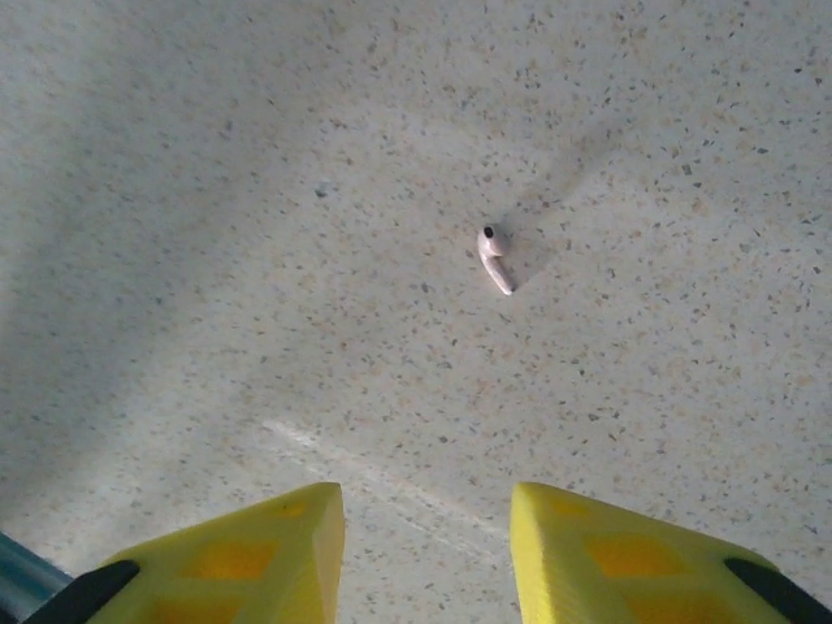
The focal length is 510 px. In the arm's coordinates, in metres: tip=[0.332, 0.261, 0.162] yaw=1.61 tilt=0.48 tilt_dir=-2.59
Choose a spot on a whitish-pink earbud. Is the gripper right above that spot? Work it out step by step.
Whitish-pink earbud: at (492, 246)
Spot straight below the gripper: (503, 375)
Offset right in the image ≈ -0.004 m
Offset up in the image ≈ 0.059 m
Image right, in the arm's axes = (cos(yaw), sin(yaw)) = (cos(1.61), sin(1.61)) = (-0.039, 0.999)
Image up, in the arm's axes = (-sin(yaw), cos(yaw)) = (-0.999, -0.039)
Move = offset right × image right + offset up × image up = -0.004 × (-0.039, 0.999) + 0.059 × (-0.999, -0.039) = (-0.059, -0.006) m
Goal = tip + move = (0.332, 0.261) + (-0.059, -0.006) = (0.273, 0.255) m
Distance to move = √((-0.059)² + (-0.006)²) = 0.059 m
Lined up (within 0.02 m)? 0.059 ≥ 0.02, so no
